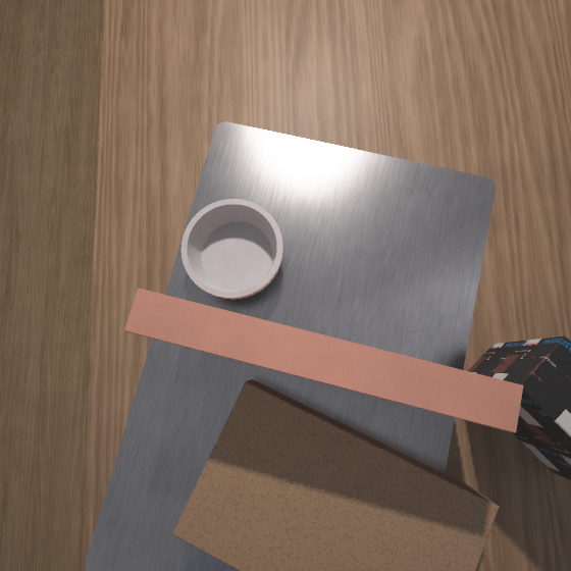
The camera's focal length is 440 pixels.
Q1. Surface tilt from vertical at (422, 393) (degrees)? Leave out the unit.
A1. 90

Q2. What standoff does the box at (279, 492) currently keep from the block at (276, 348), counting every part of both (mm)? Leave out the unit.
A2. 15

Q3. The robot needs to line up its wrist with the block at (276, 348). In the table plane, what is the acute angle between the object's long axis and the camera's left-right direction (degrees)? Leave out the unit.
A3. 14

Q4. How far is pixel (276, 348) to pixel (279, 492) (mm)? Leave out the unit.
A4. 120

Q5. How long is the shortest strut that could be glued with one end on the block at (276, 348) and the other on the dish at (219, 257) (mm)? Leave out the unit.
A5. 16

